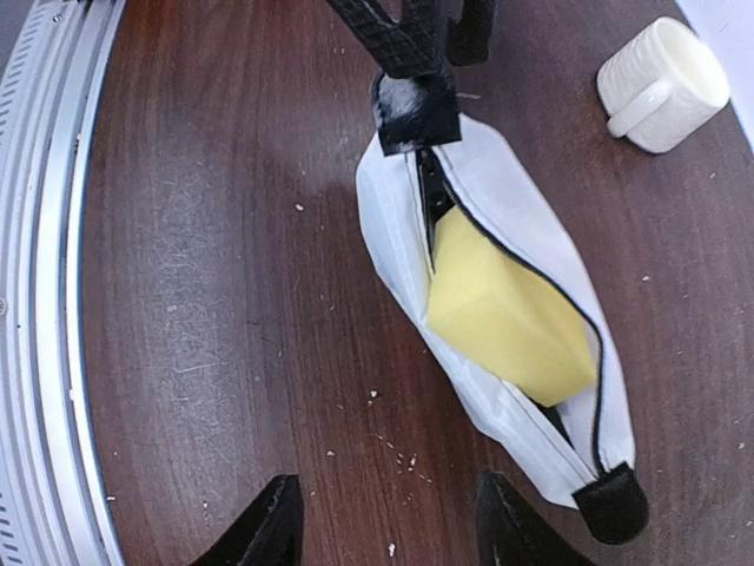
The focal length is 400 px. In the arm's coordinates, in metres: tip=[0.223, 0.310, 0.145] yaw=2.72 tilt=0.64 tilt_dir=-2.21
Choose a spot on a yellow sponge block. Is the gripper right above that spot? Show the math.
Yellow sponge block: pixel (493, 309)
Where the gripper would land: (352, 422)
Error right in the picture ≈ 0.045 m
Error up in the picture ≈ 0.053 m
Picture right, in the arm's axes = (cos(yaw), sin(yaw)) = (cos(2.72), sin(2.72)) = (-0.912, 0.409)
Picture up, in the arm's axes = (-sin(yaw), cos(yaw)) = (-0.409, -0.912)
Move = error right × picture right + error up × picture up = 0.045 × (-0.912, 0.409) + 0.053 × (-0.409, -0.912) = (-0.063, -0.030) m
New position = tip + move = (0.223, 0.310) + (-0.063, -0.030) = (0.160, 0.280) m
Distance to move = √((-0.063)² + (-0.030)²) = 0.070 m
Lined up (within 0.02 m)? 0.070 ≥ 0.02, so no
